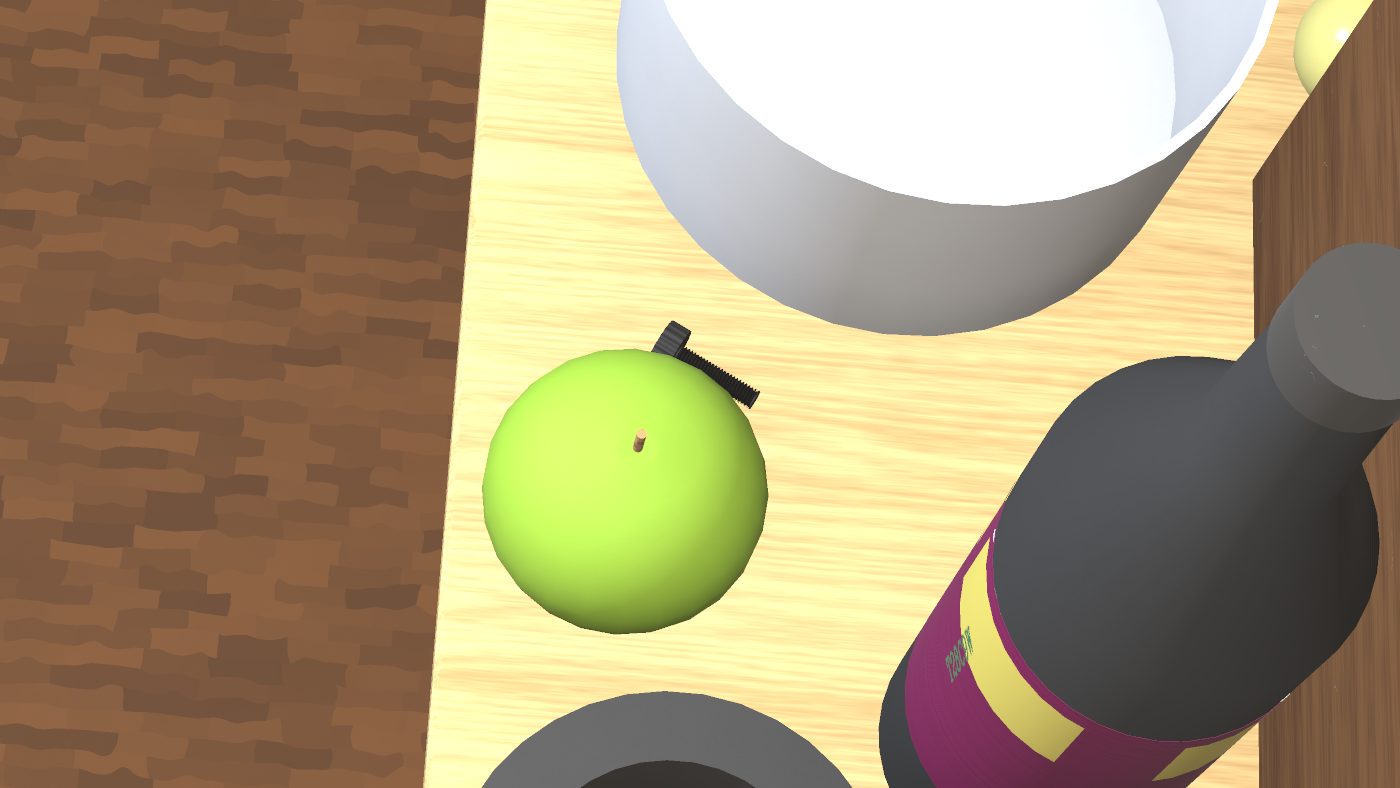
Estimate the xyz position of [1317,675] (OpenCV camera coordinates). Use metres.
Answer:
(0.156, 0.071, 0.793)

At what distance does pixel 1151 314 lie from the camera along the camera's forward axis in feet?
2.894

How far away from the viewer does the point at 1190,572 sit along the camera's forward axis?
0.623 meters

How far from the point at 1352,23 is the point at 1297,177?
56mm

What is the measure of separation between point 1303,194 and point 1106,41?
0.090 m

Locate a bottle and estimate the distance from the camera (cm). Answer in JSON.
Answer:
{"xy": [1165, 559], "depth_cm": 62.4}

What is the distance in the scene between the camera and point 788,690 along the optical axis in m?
0.831

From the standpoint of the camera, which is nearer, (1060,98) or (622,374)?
(622,374)

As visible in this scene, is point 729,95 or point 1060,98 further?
point 1060,98

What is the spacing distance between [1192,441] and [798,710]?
0.790 feet

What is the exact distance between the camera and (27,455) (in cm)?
152.4

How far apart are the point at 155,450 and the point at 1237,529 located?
3.259 feet

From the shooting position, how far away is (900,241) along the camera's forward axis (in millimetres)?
809

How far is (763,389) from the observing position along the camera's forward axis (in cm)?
86.1

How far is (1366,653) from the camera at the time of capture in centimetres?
75.5

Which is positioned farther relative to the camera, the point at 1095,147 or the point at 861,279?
the point at 1095,147

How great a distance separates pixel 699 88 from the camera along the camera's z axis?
79.9 cm

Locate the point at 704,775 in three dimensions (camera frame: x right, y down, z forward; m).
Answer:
(0.001, 0.095, 0.781)
